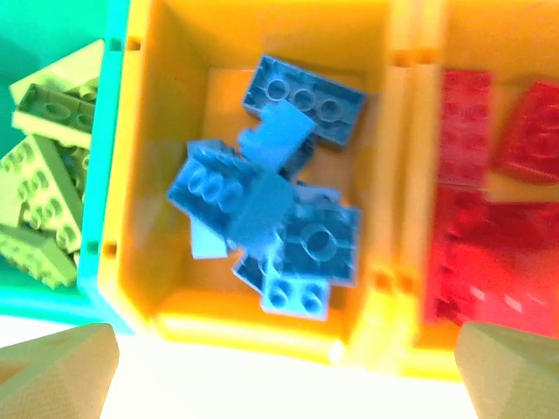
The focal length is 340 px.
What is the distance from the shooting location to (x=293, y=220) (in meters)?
0.152

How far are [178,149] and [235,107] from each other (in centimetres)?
5.2

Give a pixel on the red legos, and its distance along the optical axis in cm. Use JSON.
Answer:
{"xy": [498, 219], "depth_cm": 16.5}

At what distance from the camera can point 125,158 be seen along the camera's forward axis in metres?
0.146

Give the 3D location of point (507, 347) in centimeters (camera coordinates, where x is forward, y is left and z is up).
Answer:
(7.4, -5.0, -3.0)

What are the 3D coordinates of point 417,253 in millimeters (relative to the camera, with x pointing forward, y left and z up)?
(130, -52, -16)

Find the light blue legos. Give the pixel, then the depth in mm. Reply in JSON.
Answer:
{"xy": [279, 219], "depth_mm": 140}

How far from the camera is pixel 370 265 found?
13.4cm

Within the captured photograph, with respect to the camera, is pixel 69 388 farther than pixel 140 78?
No

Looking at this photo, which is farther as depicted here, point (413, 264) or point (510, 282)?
point (510, 282)

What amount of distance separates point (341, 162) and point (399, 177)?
7.8 cm

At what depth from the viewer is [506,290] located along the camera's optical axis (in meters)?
0.158

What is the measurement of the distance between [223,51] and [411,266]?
0.153 meters

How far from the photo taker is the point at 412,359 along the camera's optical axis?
6.34 inches

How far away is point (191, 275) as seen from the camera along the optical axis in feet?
0.712

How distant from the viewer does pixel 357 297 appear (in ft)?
0.487

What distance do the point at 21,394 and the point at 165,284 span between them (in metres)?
0.135

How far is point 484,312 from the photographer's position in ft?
0.525

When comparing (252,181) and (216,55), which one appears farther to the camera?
(216,55)

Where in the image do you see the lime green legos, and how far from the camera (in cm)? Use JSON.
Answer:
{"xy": [44, 167], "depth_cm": 17.9}
